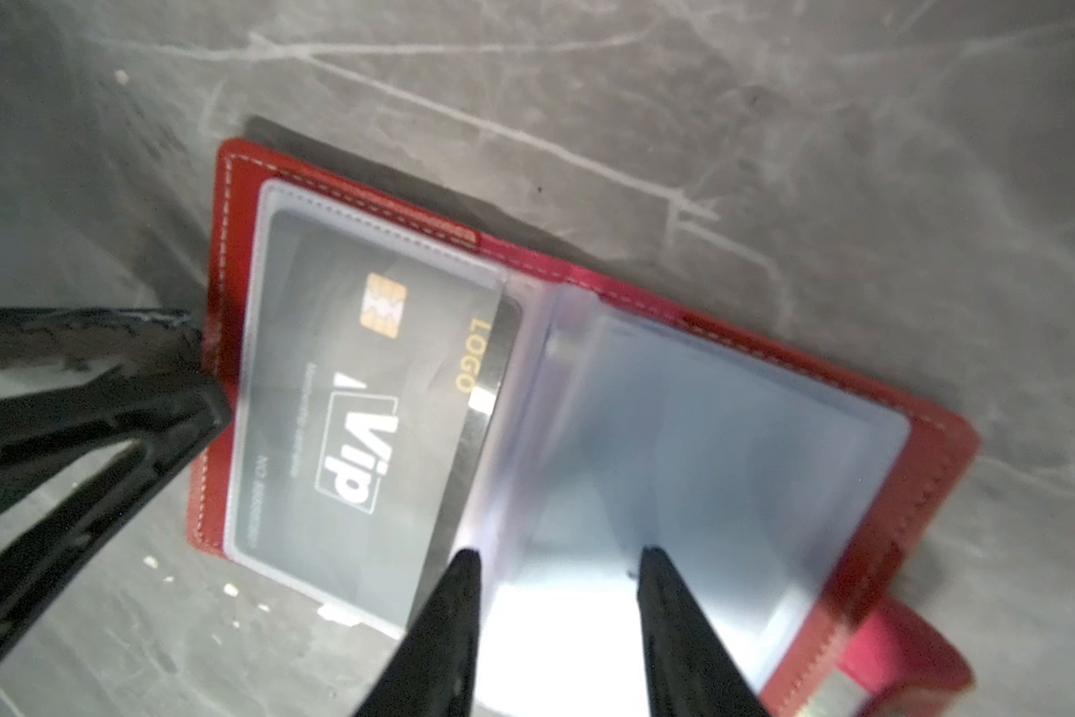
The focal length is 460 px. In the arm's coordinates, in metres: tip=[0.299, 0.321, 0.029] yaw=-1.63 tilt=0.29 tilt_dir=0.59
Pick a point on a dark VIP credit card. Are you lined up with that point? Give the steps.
Dark VIP credit card: pixel (366, 395)
Spot straight below the gripper: (557, 534)
Gap right in the picture ≈ -0.045 m
Gap up in the picture ≈ 0.029 m
Picture right, in the arm's axes = (cos(yaw), sin(yaw)) = (cos(-1.63), sin(-1.63)) = (-0.059, -0.998)
Picture up, in the arm's axes = (-sin(yaw), cos(yaw)) = (0.998, -0.059)
Move = gap right × picture right + gap up × picture up = -0.045 × (-0.059, -0.998) + 0.029 × (0.998, -0.059) = (0.032, 0.043) m
Goal = tip + move = (0.299, 0.321) + (0.032, 0.043) = (0.331, 0.364) m
Length of the move = √(0.032² + 0.043²) = 0.054 m
Lined up (within 0.02 m)? 0.054 ≥ 0.02, so no
